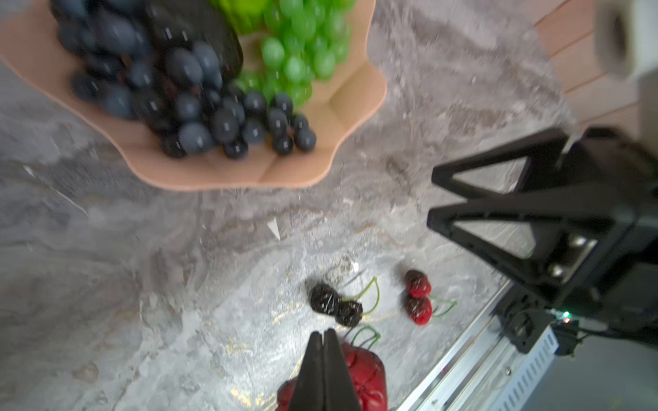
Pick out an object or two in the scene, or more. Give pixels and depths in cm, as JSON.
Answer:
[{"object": "black cherries", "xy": [334, 306], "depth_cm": 20.6}]

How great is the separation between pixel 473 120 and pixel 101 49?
391 millimetres

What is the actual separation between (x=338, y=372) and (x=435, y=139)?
0.300 m

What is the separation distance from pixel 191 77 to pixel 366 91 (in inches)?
5.34

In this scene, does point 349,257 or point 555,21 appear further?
point 555,21

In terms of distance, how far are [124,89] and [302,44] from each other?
12.3 centimetres

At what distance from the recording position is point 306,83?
0.206m

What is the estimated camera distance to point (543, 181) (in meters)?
0.161

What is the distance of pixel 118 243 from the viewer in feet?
0.604

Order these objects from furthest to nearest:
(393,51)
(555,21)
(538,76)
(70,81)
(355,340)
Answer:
(555,21), (538,76), (393,51), (355,340), (70,81)

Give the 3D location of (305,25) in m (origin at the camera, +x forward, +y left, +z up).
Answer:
(0.169, 0.013, 0.128)

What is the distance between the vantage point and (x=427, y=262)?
27.7cm

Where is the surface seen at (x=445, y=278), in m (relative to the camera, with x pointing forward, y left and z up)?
(0.284, -0.151, -0.077)

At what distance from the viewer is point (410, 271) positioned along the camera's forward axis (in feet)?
0.825

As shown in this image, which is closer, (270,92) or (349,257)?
(270,92)

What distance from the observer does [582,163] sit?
131mm

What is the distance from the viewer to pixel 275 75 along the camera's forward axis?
0.189 meters

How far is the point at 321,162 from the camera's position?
0.179 meters
